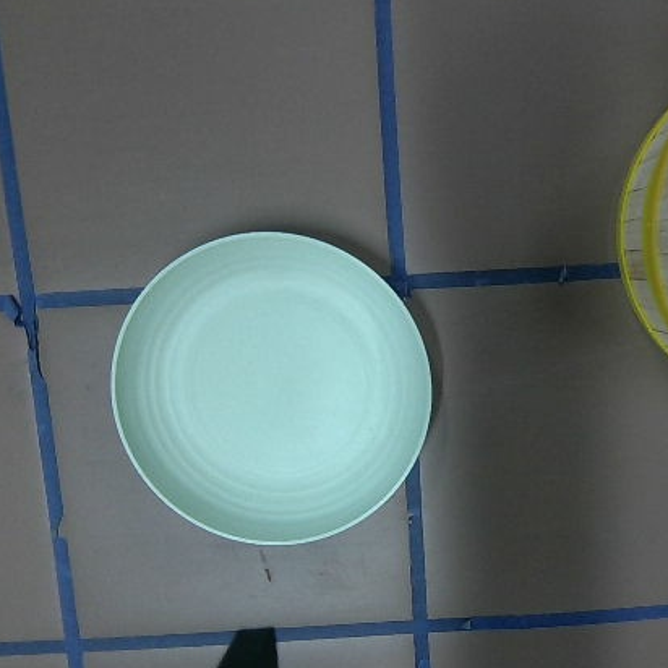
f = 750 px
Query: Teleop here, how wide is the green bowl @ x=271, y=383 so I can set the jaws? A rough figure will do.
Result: Approximately 0.20 meters.
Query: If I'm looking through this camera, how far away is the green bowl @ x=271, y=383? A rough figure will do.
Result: It's 0.49 meters away.
